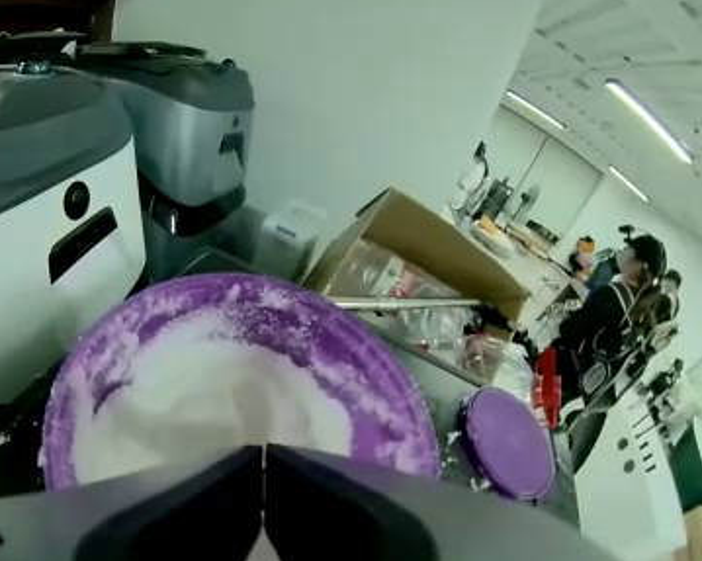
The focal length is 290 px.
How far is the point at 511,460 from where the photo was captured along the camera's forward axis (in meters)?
0.347

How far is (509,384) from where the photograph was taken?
0.569 meters

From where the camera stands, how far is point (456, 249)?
2.839 feet

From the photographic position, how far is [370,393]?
0.559 ft

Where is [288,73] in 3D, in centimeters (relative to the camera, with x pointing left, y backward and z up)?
(19.6, -100.6, 80.3)

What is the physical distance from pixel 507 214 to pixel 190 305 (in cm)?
655.4

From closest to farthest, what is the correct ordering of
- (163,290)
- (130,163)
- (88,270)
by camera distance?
(163,290) → (88,270) → (130,163)

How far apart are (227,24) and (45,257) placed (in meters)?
1.182

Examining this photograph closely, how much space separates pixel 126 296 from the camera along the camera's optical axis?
0.471 metres

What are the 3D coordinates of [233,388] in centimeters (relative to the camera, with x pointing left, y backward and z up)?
(7.2, -16.9, -6.9)

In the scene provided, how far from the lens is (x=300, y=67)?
99.5cm

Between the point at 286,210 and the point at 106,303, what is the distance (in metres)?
0.703

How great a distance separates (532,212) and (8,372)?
273.65 inches

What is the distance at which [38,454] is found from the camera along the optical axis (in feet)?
0.413

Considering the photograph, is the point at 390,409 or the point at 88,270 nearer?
the point at 390,409

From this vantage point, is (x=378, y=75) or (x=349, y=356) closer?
(x=349, y=356)

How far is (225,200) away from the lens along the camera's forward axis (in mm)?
991

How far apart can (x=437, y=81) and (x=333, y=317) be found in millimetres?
1183

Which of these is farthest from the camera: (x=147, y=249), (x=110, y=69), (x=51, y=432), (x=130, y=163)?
(x=147, y=249)

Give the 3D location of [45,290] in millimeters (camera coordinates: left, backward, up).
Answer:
(384, -249, -7)

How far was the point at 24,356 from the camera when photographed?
22.8 centimetres

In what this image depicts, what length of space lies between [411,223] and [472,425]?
580mm
